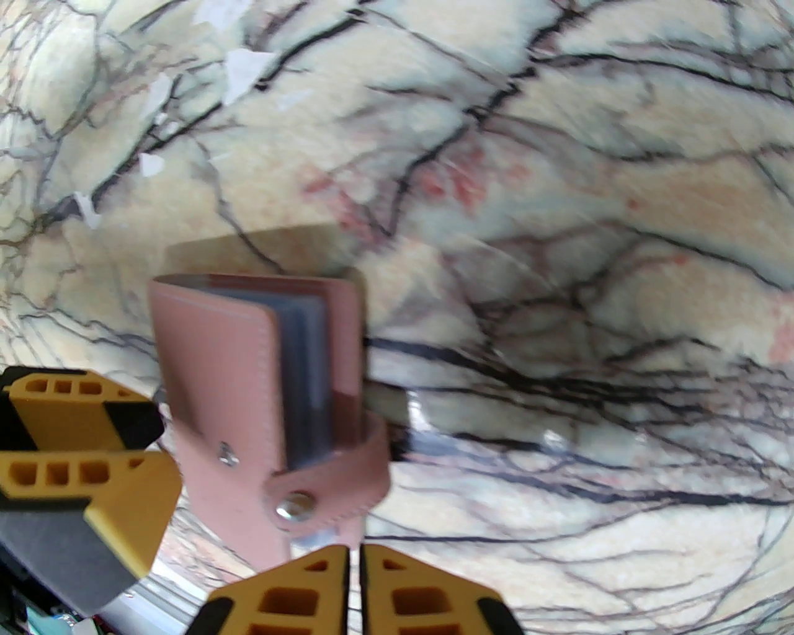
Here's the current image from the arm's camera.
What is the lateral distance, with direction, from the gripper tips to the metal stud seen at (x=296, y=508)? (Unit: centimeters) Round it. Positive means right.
-2
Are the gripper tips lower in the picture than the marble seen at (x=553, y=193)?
yes
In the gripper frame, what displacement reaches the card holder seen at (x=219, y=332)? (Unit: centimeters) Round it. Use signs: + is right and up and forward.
(-4, +3, +4)
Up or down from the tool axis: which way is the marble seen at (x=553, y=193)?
up
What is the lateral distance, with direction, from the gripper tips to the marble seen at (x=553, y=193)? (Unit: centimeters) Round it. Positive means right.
+5
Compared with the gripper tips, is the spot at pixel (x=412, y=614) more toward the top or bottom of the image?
bottom
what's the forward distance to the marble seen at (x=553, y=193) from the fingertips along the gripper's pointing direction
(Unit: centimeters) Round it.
4
